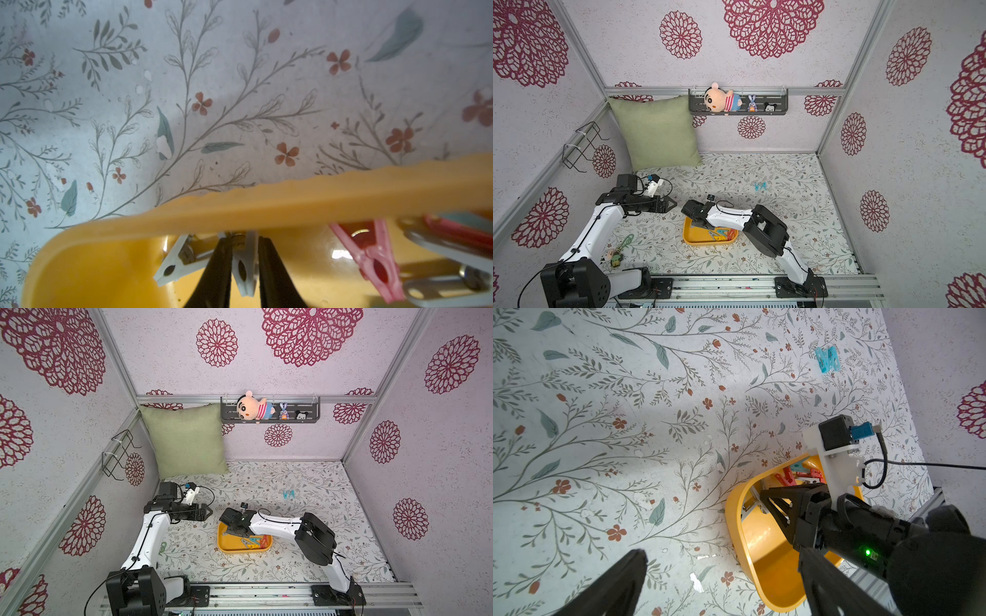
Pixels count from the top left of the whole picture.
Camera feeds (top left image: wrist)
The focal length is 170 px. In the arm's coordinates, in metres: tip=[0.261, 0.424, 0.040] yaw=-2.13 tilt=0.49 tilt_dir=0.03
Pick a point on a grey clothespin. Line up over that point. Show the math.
Grey clothespin: pixel (246, 267)
Spot straight below the gripper: (246, 248)
Error right in the image ≈ 0.001 m
Error up in the image ≈ -0.010 m
Image right, in the arm's axes = (cos(yaw), sin(yaw)) = (cos(-2.13), sin(-2.13)) = (-0.531, -0.848)
Image up, in the arm's axes = (-sin(yaw), cos(yaw)) = (0.848, -0.531)
Move = error right * image right + error up * image up = 0.001 * (-0.531, -0.848) + (-0.010) * (0.848, -0.531) = (-0.009, 0.004) m
New position = tip + move = (0.261, 0.424) + (-0.009, 0.004) = (0.252, 0.428) m
Distance to move = sqrt((-0.009)^2 + 0.004^2) = 0.010 m
Lined up before the move (within 0.02 m)? 0.010 < 0.02, so yes
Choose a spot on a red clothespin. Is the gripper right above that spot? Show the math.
Red clothespin: pixel (373, 256)
Spot straight below the gripper: (246, 248)
Error right in the image ≈ 0.063 m
Error up in the image ≈ 0.004 m
Image right, in the arm's axes = (cos(yaw), sin(yaw)) = (cos(-2.13), sin(-2.13)) = (-0.531, -0.848)
Image up, in the arm's axes = (-sin(yaw), cos(yaw)) = (0.848, -0.531)
Move = error right * image right + error up * image up = 0.063 * (-0.531, -0.848) + 0.004 * (0.848, -0.531) = (-0.030, -0.056) m
New position = tip + move = (0.261, 0.424) + (-0.030, -0.056) = (0.231, 0.368) m
Distance to move = sqrt((-0.030)^2 + (-0.056)^2) = 0.064 m
Lined up (within 0.02 m)? 0.064 >= 0.02, so no
